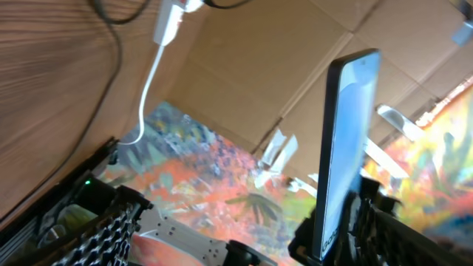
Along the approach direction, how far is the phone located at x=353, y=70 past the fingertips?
around 8.3 cm
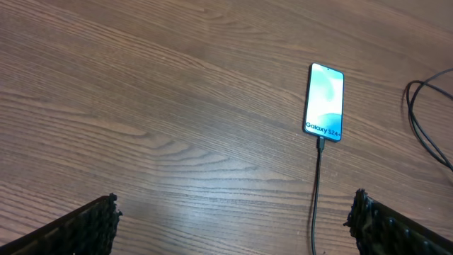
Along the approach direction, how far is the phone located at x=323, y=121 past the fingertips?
around 31.9 cm
